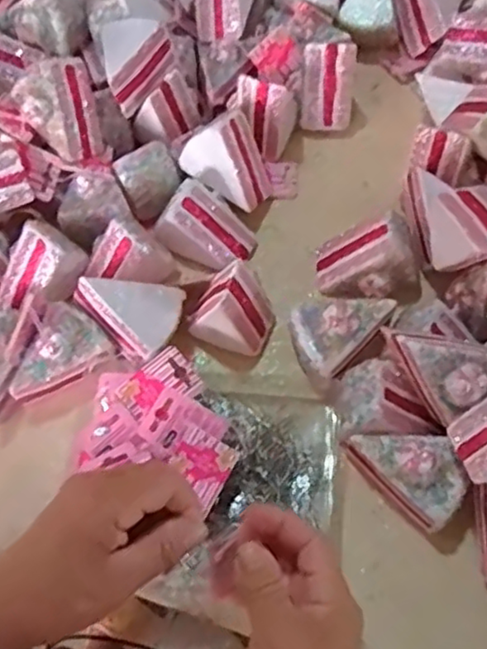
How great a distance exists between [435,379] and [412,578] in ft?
0.526

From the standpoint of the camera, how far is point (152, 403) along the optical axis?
1.771 feet

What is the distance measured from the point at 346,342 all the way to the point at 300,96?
295mm

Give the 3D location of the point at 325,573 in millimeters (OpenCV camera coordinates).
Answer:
(43, 132, 350)

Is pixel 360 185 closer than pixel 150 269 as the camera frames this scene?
No

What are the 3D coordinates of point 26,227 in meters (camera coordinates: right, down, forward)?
(-0.201, -0.089, 0.600)

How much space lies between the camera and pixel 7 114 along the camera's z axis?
60.9 centimetres

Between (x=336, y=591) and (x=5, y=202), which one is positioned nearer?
(x=336, y=591)

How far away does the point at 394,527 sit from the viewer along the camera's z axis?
0.530 metres

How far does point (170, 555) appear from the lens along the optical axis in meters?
0.340

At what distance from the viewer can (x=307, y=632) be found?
1.051ft

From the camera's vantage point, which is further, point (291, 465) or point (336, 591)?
point (291, 465)

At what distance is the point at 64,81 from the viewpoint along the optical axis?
609mm

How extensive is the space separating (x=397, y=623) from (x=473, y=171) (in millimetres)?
402

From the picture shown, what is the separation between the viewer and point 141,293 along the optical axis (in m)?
0.563

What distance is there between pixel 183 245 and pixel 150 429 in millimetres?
182

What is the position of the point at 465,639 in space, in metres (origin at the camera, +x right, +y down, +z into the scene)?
(0.167, 0.236, 0.499)

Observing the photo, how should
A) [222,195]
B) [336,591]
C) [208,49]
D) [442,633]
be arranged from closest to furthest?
[336,591], [442,633], [222,195], [208,49]

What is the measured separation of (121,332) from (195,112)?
27.2 centimetres

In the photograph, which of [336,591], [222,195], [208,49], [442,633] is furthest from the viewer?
[208,49]

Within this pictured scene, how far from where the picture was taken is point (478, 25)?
66.7cm

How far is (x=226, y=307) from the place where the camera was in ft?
1.764

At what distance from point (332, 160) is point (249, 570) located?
1.619 feet
